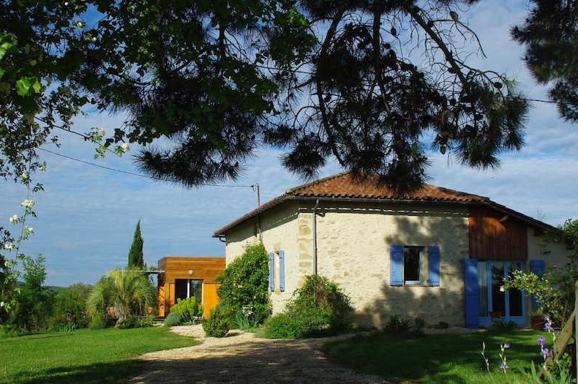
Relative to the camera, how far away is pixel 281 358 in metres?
10.3

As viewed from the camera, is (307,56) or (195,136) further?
(307,56)

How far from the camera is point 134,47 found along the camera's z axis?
4.48m

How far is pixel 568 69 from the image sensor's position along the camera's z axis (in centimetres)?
787

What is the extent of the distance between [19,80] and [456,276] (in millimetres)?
15570

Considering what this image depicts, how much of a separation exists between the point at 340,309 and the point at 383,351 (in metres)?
4.62

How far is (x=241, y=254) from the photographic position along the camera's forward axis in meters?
21.1

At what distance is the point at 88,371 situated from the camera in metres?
9.27

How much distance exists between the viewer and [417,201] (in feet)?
53.9

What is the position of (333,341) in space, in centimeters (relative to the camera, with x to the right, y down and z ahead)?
(94, 313, 1254)

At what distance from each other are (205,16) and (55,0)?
224 centimetres

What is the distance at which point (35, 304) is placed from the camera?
74.8ft

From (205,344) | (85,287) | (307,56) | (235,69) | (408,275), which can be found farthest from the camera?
(85,287)

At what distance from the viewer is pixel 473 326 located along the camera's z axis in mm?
16434

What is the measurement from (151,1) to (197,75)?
1594 millimetres

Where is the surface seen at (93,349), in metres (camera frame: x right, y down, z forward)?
(-4.24, 3.43, 12.87)

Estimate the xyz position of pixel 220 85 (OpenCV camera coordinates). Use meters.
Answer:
(-0.54, -0.83, 4.75)

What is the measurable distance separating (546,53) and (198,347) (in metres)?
8.81

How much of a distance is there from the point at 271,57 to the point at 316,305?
10.4 m

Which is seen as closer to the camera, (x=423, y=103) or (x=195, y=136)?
(x=195, y=136)

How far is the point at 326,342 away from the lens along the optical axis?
12.5 m

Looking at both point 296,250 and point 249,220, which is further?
point 249,220

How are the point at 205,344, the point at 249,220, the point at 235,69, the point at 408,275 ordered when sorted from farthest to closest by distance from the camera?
1. the point at 249,220
2. the point at 408,275
3. the point at 205,344
4. the point at 235,69
